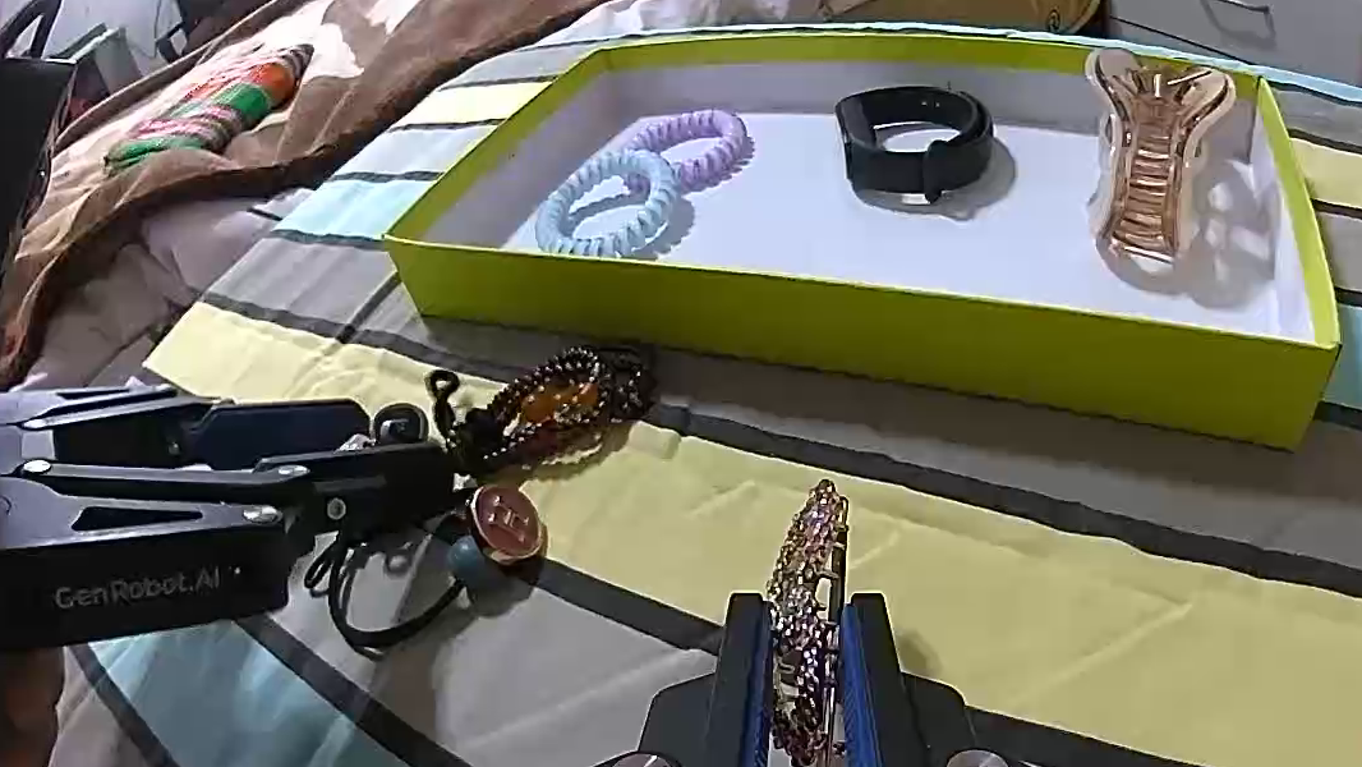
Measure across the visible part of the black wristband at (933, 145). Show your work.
Real size ≈ 4.9 cm
Opposite edges: (841, 130), (989, 154)
Apparent size = √((989 − 841)² + (154 − 130)²) = 150 px
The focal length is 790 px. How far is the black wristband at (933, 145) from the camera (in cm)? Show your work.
Distance = focal length × real size / apparent size = 790 × 4.9 / 150 = 25.8 cm
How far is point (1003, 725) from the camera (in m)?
0.136
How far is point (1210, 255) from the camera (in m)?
0.212
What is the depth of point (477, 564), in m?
0.168
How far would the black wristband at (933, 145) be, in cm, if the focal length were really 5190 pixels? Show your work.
Distance = focal length × real size / apparent size = 5190 × 4.9 / 150 = 169.5 cm
